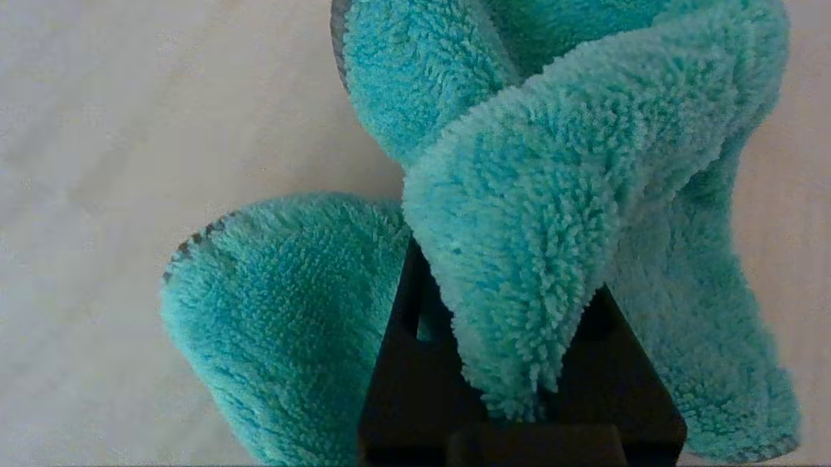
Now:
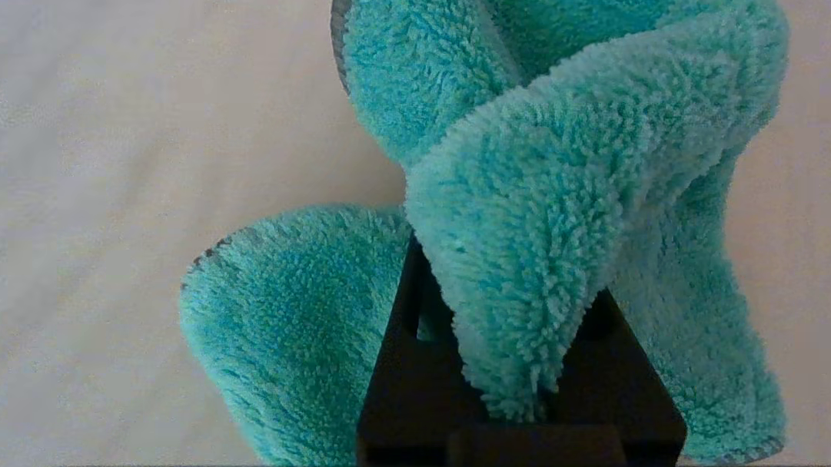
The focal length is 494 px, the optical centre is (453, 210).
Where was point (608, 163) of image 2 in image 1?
moved
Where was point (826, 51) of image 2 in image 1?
out of view
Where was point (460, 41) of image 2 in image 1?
moved
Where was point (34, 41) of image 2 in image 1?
[309, 130]
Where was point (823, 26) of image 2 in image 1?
out of view
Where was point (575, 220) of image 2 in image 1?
moved
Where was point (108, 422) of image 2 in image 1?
out of view
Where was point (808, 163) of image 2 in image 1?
out of view
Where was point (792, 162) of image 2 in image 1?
out of view
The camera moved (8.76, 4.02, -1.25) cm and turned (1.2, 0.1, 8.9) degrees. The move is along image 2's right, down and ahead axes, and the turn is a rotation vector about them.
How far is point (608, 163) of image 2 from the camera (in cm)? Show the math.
Same point in image 1: it moved, so can't triangulate
Depth ≈ 7.8 cm
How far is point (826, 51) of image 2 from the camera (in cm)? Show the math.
Same point in image 1: out of view, so can't triangulate
Depth ≈ 20.0 cm
